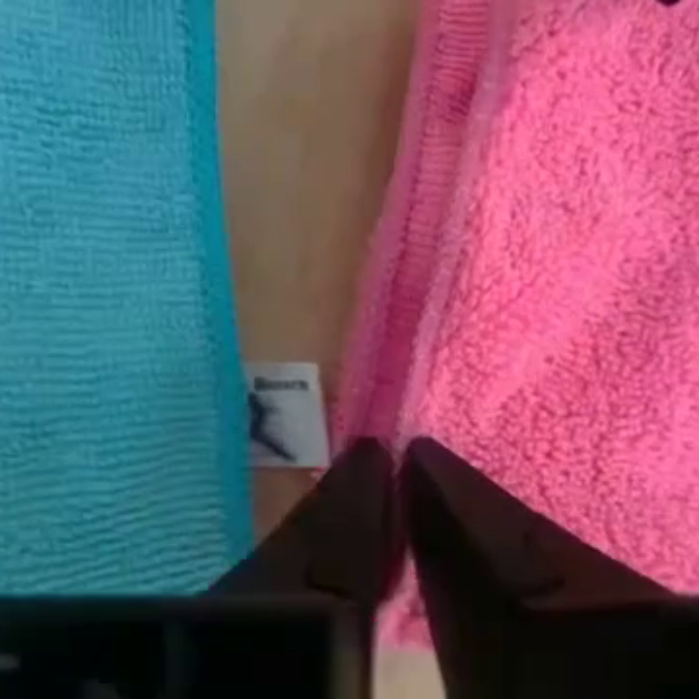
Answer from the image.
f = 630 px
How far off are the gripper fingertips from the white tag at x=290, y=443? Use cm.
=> About 2.5 centimetres
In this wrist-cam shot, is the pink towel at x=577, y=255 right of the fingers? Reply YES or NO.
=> YES
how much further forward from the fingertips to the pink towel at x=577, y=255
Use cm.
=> About 4.2 centimetres
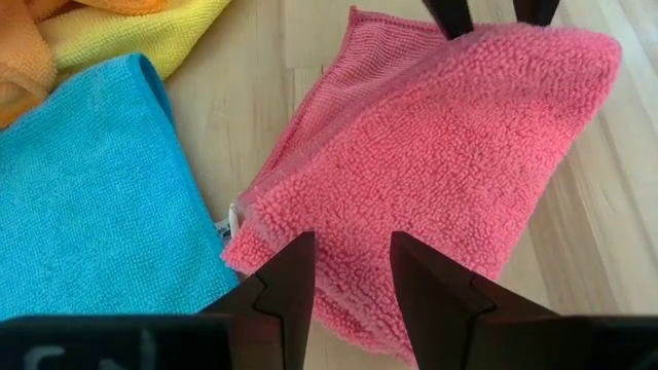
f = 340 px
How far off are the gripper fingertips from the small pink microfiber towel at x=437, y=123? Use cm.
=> About 6.3 centimetres
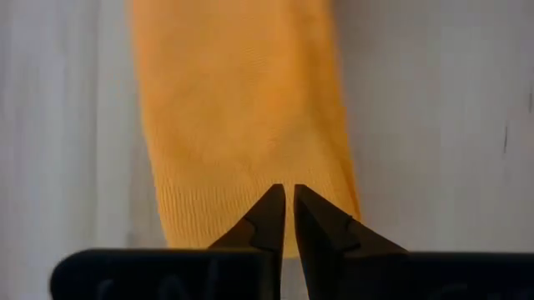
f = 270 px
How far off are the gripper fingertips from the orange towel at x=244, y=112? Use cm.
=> About 5.0 centimetres
